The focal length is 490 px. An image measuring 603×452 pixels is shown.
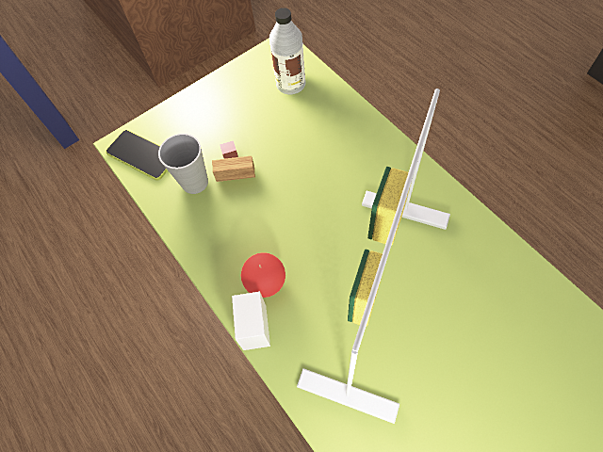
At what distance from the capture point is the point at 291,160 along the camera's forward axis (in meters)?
0.986

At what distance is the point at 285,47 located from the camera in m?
0.947

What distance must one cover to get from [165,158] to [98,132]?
1.558 metres

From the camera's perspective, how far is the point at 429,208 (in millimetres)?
905

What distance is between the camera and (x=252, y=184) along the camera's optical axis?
967mm

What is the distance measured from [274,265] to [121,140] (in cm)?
46.3

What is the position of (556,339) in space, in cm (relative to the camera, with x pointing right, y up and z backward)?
(41.6, -18.5, -79.7)

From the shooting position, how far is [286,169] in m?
0.978

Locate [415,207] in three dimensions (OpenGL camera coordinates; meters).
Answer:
(0.211, 0.034, -0.908)

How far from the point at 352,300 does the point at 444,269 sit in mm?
377

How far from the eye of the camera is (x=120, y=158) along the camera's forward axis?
1004 mm

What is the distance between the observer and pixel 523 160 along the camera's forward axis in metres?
2.057

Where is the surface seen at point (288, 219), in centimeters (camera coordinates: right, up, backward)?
(-2.4, 1.2, -92.6)

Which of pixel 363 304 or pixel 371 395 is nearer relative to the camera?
pixel 363 304

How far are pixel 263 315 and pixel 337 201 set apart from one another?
279mm

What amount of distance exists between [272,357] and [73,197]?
5.374 feet

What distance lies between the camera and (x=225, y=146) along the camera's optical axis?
98.3 cm

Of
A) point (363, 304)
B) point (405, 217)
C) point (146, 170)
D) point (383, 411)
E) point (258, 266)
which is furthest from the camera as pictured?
point (146, 170)

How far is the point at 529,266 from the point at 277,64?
0.616 meters

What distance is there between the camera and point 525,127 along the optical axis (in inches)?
83.89

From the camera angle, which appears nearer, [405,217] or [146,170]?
[405,217]

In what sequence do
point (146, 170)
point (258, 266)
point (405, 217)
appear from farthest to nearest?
point (146, 170), point (405, 217), point (258, 266)
